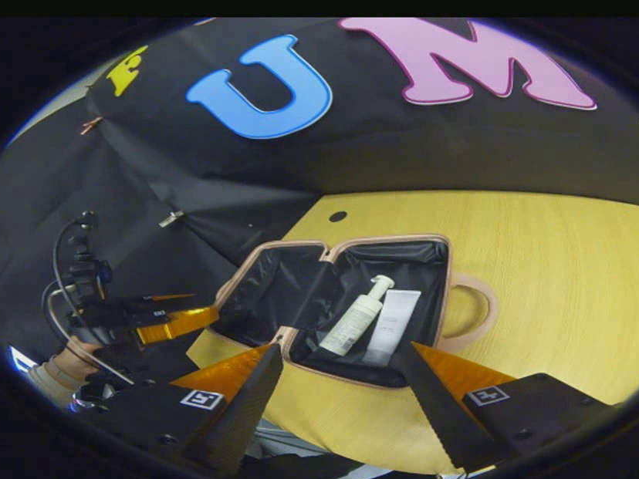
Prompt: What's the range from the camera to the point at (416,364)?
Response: 0.106m

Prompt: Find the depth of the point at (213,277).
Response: 0.790m

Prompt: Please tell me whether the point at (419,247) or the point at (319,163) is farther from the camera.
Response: The point at (319,163)

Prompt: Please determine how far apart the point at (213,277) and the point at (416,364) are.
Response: 0.821m

